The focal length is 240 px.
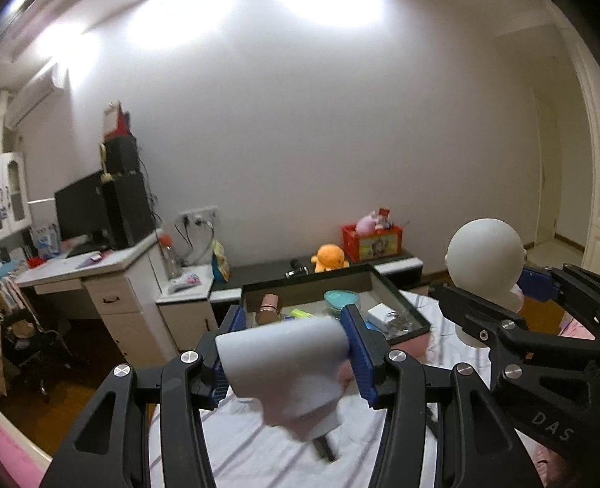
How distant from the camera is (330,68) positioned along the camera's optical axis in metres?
1.17

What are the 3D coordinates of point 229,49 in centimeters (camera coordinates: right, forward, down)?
(-40.6, 103.2, -117.0)

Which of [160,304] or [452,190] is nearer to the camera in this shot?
[160,304]

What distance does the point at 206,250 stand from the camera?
4.539ft

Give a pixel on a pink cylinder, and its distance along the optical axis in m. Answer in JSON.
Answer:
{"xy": [269, 308], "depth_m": 0.406}

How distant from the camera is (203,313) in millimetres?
1096

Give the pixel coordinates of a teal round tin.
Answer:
(341, 300)

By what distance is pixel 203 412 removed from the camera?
0.798ft

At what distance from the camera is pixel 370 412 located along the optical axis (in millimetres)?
235

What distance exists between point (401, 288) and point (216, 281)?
103.2 centimetres

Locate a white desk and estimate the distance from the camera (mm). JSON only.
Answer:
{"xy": [114, 265], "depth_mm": 795}

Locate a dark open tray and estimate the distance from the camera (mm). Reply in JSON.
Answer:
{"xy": [417, 315], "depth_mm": 329}

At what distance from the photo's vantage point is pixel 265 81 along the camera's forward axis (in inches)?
44.97

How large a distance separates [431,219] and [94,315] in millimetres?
2911

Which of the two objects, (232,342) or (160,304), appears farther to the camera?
(160,304)

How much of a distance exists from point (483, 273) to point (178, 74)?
63.51 inches

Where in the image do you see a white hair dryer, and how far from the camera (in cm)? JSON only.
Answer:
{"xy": [285, 366], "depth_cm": 7.5}

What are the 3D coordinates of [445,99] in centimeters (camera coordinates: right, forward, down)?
(111.5, 131.7, -109.9)

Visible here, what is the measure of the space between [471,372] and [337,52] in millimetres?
1659

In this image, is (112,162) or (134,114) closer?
(112,162)

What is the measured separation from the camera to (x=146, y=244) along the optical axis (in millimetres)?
1056

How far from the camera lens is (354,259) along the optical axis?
1357 millimetres
